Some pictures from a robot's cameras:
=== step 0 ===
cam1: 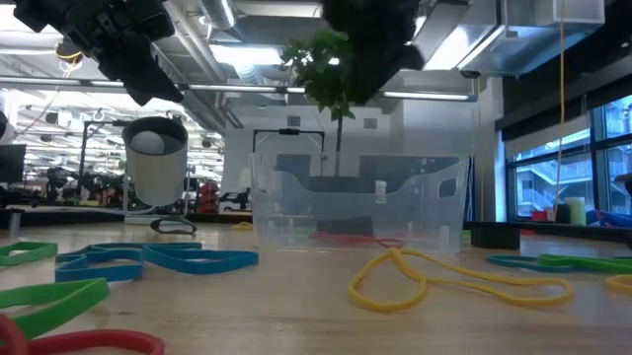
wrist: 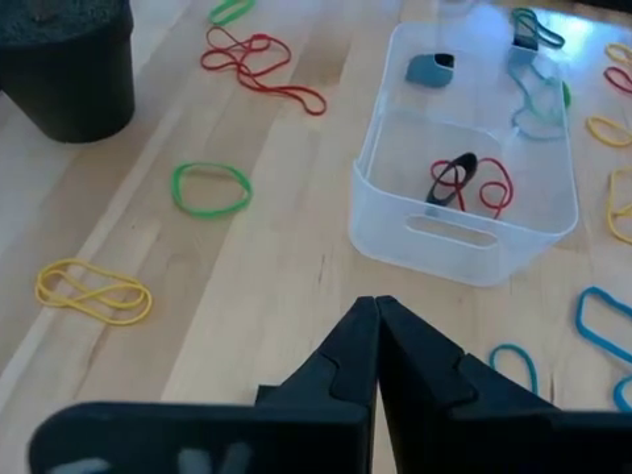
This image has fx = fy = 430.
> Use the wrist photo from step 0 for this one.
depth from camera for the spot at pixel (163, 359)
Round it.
0.26 metres
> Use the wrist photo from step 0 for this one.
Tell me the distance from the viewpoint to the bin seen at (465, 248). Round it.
0.28 metres
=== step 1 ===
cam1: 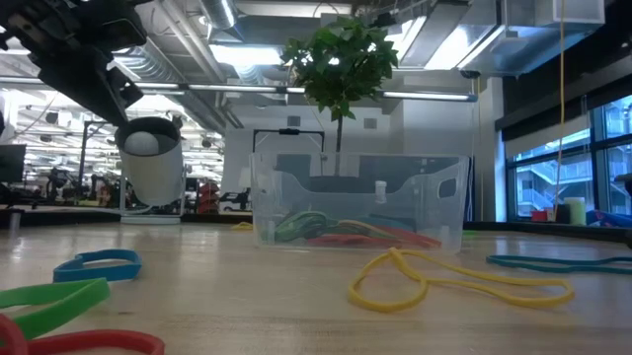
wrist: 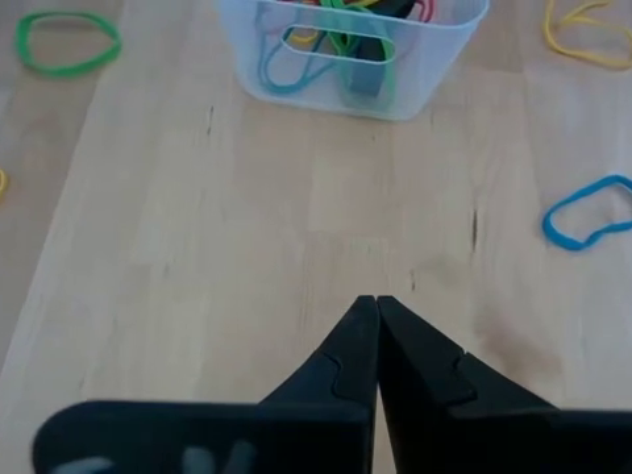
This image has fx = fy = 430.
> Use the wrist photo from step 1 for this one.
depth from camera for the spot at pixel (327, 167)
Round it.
0.26 metres
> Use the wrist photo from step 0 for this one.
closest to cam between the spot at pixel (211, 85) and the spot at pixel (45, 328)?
the spot at pixel (45, 328)
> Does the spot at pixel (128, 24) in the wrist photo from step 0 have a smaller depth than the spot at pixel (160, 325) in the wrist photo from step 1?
nope
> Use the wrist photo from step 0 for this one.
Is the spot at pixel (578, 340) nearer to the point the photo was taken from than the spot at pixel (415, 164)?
yep
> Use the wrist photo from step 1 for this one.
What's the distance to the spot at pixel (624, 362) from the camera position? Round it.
0.22 metres
